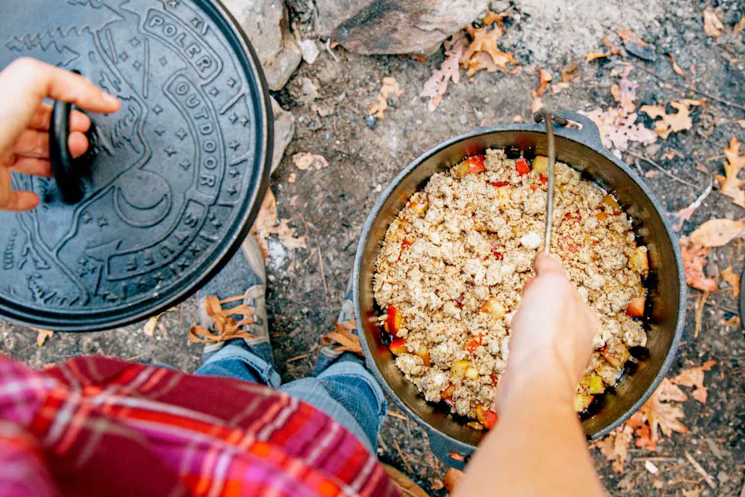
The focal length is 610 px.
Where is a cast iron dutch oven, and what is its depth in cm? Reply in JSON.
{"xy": [601, 173], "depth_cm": 58.0}
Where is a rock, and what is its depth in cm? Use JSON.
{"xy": [281, 132], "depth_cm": 70.2}
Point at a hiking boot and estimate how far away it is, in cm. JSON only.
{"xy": [236, 304], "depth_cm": 72.5}
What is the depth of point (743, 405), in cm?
71.2
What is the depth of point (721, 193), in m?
0.71
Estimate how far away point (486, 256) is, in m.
0.59
